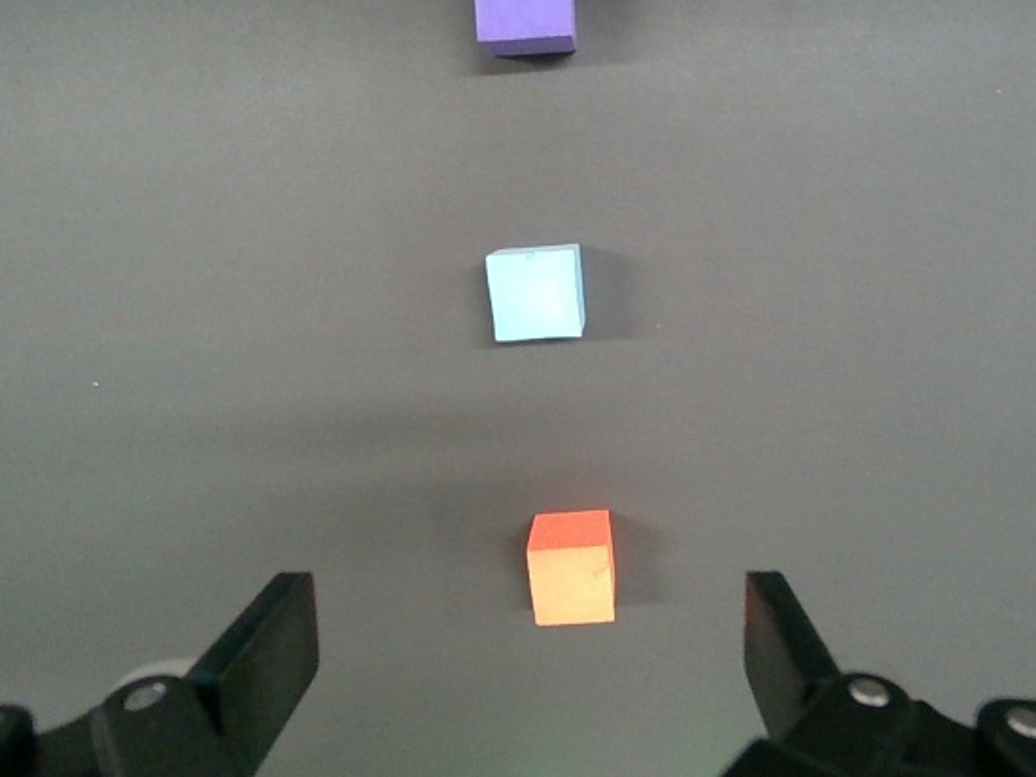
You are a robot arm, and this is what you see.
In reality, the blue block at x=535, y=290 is 6 centimetres wide.
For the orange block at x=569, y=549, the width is 6 centimetres.
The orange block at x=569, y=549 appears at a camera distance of 54 centimetres.
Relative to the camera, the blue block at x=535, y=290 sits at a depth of 49 centimetres.
